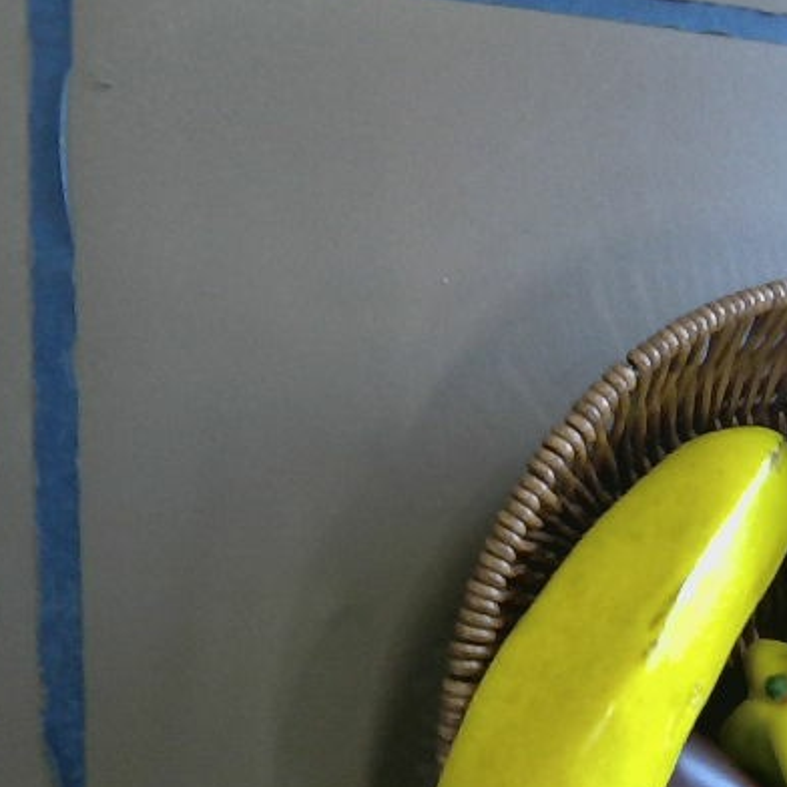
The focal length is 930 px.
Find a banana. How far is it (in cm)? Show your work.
Position in the image: (593, 691)
Opposite edges: (511, 632), (694, 720)
Size in pixels = sqrt((694 - 511)^2 + (720 - 632)^2) = 203 px
Actual size: about 4.1 cm
Distance from the camera = focal length * actual size / size in pixels = 930 * 4.1 / 203 = 18.8 cm
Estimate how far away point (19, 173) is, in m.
0.216
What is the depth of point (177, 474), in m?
0.228
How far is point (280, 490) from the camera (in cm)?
23.7
